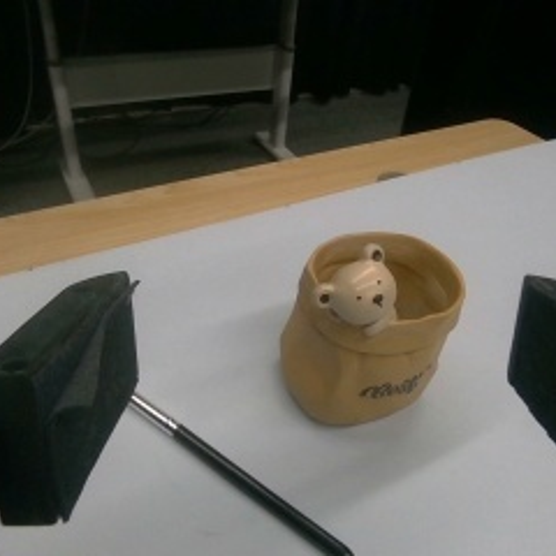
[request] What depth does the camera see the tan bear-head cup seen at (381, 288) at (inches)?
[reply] 7.9
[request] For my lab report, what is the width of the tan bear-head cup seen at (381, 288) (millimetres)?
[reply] 72
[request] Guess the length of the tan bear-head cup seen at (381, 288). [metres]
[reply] 0.103
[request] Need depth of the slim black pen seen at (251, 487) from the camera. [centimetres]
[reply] 23.2
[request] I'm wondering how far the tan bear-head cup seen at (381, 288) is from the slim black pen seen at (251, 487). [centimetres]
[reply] 11.2
